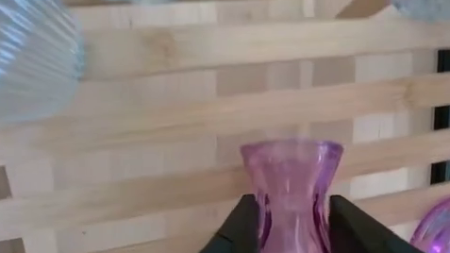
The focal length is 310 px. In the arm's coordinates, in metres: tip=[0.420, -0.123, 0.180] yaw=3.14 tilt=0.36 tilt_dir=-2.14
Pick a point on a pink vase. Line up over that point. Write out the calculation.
Pink vase: at (291, 244)
Where the gripper would land: (291, 219)
Gap right in the picture: about -0.003 m
Gap up in the picture: about -0.005 m
Picture right, in the arm's axes = (cos(yaw), sin(yaw)) = (cos(3.14), sin(3.14)) = (-1.000, 0.002)
Picture up, in the arm's axes = (-sin(yaw), cos(yaw)) = (-0.002, -1.000)
Move = gap right * picture right + gap up * picture up = -0.003 * (-1.000, 0.002) + (-0.005) * (-0.002, -1.000) = (0.003, 0.005) m
Target = tip + move = (0.420, -0.123) + (0.003, 0.005) = (0.423, -0.118) m
Length of the move = sqrt(0.003^2 + 0.005^2) = 0.006 m
Lined up already (within 0.02 m)? 0.006 < 0.02, so yes
